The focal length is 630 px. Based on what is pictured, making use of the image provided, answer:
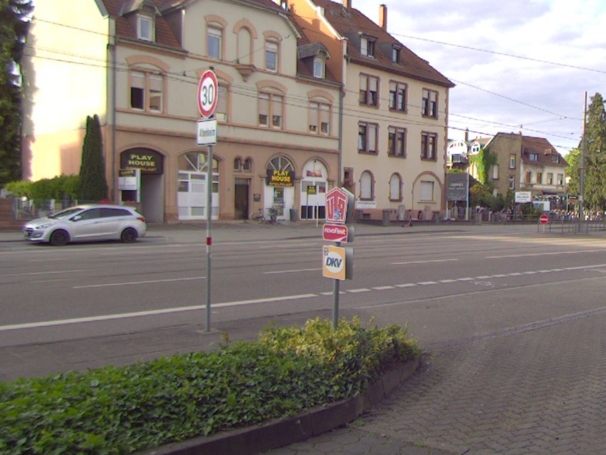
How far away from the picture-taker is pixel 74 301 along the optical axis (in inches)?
453

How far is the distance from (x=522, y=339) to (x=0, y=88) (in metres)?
42.6

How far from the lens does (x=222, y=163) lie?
39.3m

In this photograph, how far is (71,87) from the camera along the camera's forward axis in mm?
37809

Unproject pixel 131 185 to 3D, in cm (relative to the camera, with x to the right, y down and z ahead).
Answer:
(-984, -234, 3990)

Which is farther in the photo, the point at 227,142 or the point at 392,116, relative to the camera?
the point at 392,116

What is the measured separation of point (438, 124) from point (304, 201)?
17038 mm

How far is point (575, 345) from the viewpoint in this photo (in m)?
7.41

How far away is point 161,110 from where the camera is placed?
36.8 meters

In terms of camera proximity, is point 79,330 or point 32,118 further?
point 32,118

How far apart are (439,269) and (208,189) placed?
81.2ft

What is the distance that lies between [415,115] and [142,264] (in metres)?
37.3

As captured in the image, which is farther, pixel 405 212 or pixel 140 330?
pixel 405 212

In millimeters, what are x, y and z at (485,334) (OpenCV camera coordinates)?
(2492, 1401, 8373)

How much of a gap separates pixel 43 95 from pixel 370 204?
71.7 ft

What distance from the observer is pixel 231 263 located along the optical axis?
16.9m

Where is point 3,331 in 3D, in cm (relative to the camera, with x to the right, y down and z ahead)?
(-385, 132, 920)

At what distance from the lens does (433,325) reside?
9.07 metres

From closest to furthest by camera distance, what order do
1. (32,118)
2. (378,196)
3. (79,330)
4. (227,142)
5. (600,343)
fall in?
(600,343), (79,330), (227,142), (32,118), (378,196)

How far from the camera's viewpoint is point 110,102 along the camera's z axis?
115ft

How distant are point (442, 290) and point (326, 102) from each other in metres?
32.8

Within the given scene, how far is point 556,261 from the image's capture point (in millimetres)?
18885

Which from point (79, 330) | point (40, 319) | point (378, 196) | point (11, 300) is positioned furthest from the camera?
point (378, 196)
